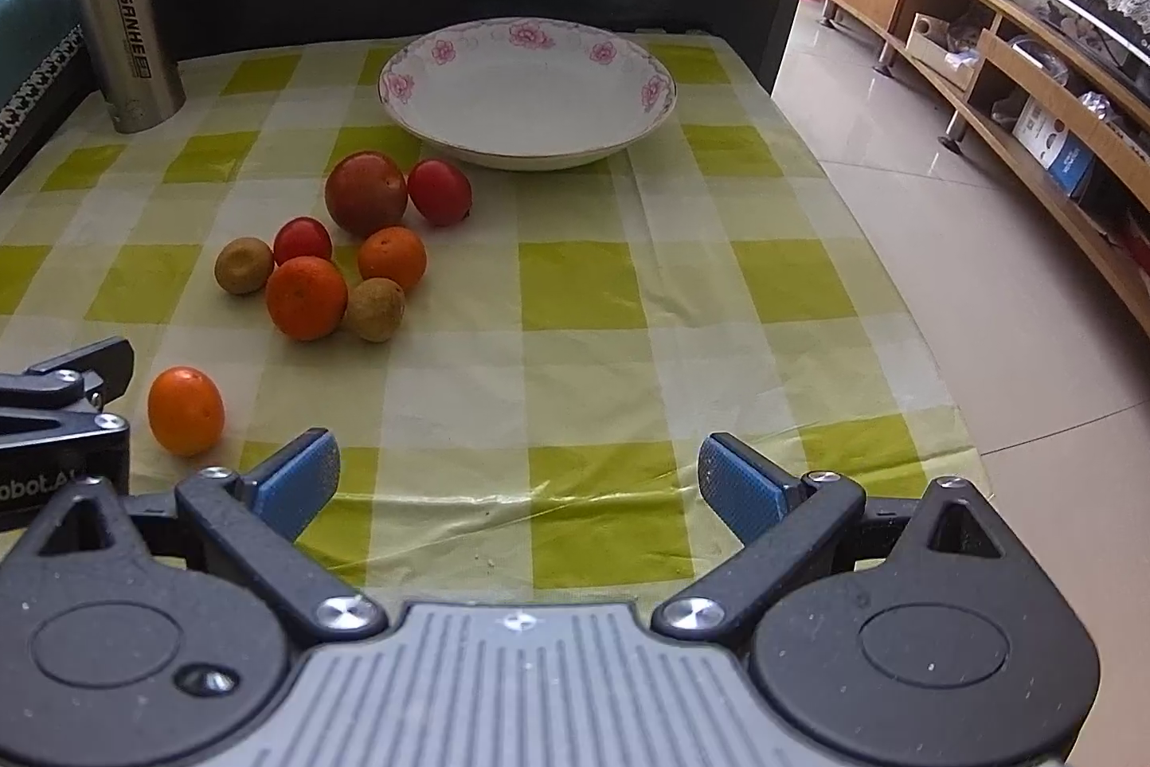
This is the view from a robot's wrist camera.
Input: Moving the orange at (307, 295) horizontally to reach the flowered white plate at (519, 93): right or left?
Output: right
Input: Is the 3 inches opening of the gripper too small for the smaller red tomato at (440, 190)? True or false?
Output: false
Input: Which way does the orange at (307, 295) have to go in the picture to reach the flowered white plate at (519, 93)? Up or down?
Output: up
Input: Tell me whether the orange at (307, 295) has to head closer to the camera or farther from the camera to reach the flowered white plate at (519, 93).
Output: farther
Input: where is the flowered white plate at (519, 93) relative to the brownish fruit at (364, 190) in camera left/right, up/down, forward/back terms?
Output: 3.0 inches to the right, then 3.4 inches up, then 4.2 inches forward
